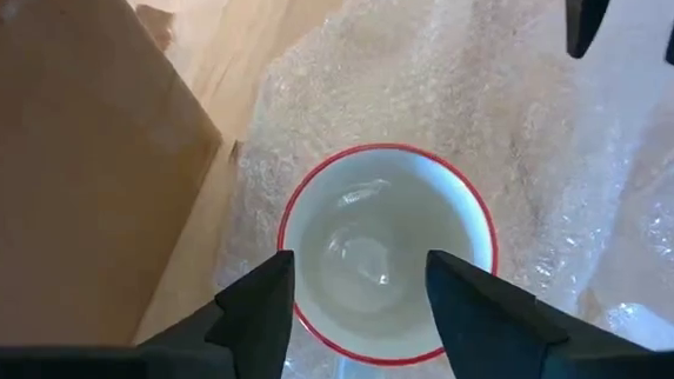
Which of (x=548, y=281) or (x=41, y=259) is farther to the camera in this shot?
(x=548, y=281)

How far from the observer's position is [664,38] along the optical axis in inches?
12.07

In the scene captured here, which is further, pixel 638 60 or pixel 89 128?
pixel 638 60

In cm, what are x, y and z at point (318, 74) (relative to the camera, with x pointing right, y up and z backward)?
(-1.4, 8.7, -29.2)

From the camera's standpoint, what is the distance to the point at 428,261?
4.16 inches

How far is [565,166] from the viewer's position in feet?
0.906

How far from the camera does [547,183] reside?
0.894 feet

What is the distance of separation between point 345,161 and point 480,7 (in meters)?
0.214

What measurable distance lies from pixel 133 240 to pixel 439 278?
172mm

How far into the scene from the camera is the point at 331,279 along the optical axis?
0.737ft

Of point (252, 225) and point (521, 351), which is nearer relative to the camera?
point (521, 351)

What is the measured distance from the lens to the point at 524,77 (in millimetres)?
296

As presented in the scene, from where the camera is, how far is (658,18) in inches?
12.26

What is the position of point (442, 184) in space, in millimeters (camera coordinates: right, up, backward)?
(51, 2, -184)

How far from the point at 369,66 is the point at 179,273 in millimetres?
204

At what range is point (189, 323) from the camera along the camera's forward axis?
0.063m

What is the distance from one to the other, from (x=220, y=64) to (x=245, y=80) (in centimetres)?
2.4

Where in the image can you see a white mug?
(389, 251)
